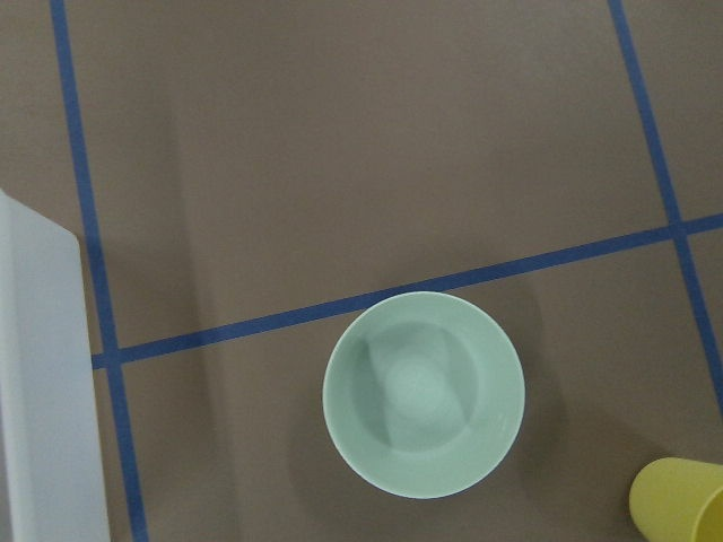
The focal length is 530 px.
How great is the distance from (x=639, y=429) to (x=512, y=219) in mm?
164

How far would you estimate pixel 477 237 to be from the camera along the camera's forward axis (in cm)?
36.2

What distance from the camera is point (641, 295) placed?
0.360 metres

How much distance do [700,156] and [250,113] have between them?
0.320 meters

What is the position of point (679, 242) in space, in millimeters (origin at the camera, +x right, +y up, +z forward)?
(221, 22, 365)

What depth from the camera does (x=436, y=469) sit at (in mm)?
326

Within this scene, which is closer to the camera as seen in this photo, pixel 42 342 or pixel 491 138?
pixel 42 342

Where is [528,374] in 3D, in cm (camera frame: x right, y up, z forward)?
(11.2, -6.7, 35.3)

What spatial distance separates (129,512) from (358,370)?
172 mm

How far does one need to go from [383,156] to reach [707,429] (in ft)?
0.943

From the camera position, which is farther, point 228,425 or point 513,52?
point 513,52

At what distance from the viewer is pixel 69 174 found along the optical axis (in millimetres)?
358

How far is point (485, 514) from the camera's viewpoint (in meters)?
0.343

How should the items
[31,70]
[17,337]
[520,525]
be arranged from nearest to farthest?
1. [17,337]
2. [520,525]
3. [31,70]

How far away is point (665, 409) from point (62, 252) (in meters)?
0.405

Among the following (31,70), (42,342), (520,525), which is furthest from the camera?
(31,70)

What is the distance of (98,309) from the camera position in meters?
0.349

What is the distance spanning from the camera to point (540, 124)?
0.371 metres

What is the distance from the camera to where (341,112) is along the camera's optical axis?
0.368 metres

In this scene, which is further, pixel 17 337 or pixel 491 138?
pixel 491 138

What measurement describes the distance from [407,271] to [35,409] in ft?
0.750

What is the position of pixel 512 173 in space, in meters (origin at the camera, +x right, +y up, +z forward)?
(0.105, 0.070, 0.367)

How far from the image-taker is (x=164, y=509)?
13.25 inches
